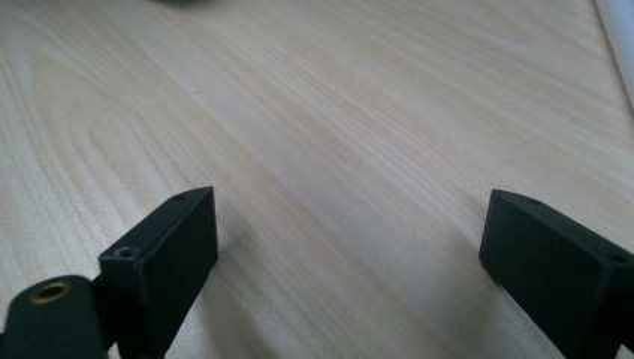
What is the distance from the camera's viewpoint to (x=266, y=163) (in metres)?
0.118

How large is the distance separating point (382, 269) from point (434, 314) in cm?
1.9

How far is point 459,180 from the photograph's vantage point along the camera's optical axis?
0.375ft

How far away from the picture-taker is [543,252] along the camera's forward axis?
0.221 feet

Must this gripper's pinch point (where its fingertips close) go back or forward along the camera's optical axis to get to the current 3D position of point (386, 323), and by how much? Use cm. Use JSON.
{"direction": "back", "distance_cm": 2.0}

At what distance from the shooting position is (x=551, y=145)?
0.121 m

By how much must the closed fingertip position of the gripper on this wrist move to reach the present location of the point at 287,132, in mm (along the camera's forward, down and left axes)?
(12, -24, 20)

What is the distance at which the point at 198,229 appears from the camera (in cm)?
7.3

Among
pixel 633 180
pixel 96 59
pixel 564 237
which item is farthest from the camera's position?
pixel 96 59

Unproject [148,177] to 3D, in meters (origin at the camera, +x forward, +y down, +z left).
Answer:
(0.115, -0.001, 0.059)

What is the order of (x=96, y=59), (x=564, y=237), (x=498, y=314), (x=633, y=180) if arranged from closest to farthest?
(x=564, y=237), (x=498, y=314), (x=633, y=180), (x=96, y=59)

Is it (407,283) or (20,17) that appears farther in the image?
(20,17)

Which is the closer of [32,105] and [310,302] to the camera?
[310,302]

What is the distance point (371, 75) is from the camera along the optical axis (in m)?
0.139

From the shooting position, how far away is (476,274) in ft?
0.323

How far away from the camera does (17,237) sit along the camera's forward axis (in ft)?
0.342

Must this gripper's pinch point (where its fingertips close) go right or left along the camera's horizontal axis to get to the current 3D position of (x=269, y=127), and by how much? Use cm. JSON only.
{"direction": "left", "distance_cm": 2.7}

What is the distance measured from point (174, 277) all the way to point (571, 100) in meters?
0.157

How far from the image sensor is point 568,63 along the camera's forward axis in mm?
142

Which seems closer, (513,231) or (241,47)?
(513,231)

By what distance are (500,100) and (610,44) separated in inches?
2.70

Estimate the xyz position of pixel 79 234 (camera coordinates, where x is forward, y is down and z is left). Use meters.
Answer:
(0.105, 0.018, 0.077)

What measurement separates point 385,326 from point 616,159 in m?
0.106

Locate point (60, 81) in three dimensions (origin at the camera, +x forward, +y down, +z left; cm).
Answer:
(13.7, -4.2, 10.9)

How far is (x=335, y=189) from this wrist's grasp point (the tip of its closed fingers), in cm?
0.4

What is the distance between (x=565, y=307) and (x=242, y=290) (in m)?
0.078
